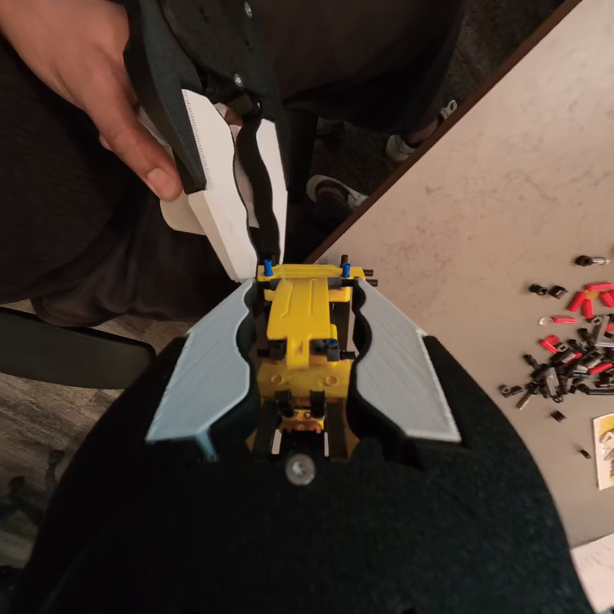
- Give the depth of the booklet at pixel (603, 448) relative to the camera. [centimetres]
- Close to 26.8 cm.
- Give the depth of the yellow brick assembly at pixel (300, 332) relative to the camera. [centimetres]
- Close to 12.1 cm.
- Give the depth of pixel (213, 97) relative to the camera. [centimetres]
- Close to 13.2 cm.
